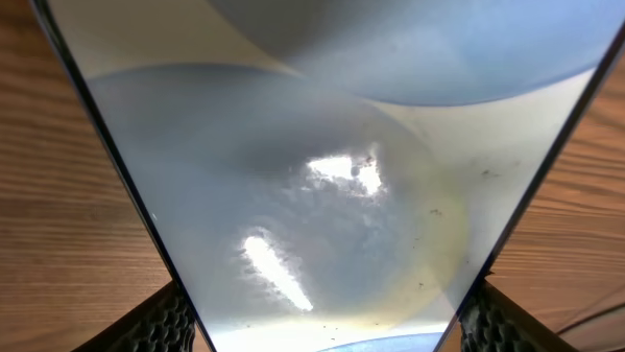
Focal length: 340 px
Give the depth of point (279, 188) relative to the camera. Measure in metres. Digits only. 0.066
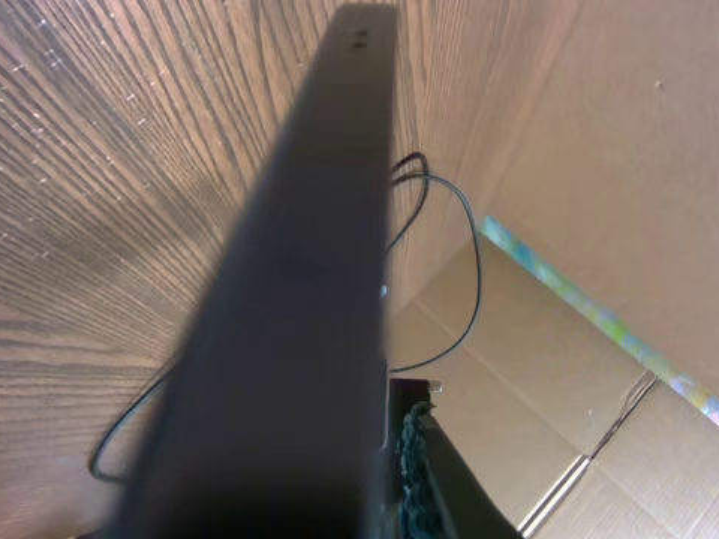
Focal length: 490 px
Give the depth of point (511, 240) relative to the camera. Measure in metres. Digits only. 1.011
